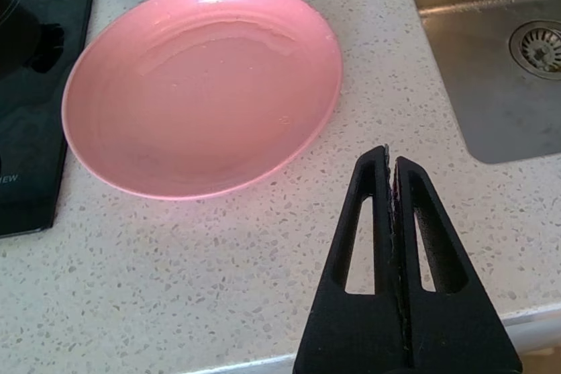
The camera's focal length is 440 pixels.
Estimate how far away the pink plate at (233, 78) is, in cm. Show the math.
Actual size ≈ 20.4 cm
Edge pixels: (68, 142), (336, 39)
Size in pixels = √((336 − 68)² + (142 − 39)²) = 287 px
Depth = focal length × actual size / size in pixels = 440 × 20.4 / 287 = 31.3 cm
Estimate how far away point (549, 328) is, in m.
0.285
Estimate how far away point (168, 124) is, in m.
0.329
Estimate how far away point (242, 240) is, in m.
0.287
